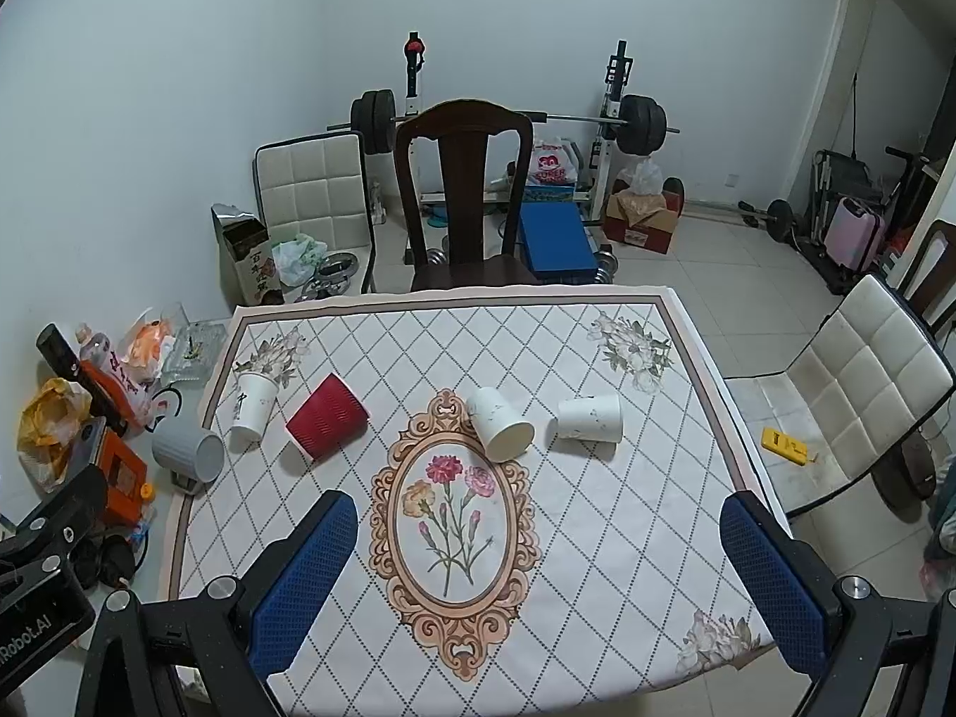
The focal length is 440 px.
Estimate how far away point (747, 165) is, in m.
2.507
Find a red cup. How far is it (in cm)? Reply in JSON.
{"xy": [332, 414], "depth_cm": 53.9}
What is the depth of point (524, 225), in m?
1.868
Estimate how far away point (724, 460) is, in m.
0.620
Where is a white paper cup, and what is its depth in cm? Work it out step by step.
Pixel: (500, 426)
Edges: (468, 399), (521, 452)
Size in pixels = √((521 − 468)² + (452 − 399)²) = 75 px
Actual size ≈ 10.3 cm
Depth = focal length × actual size ÷ size in pixels = 440 × 10.3 ÷ 75 = 60.4 cm
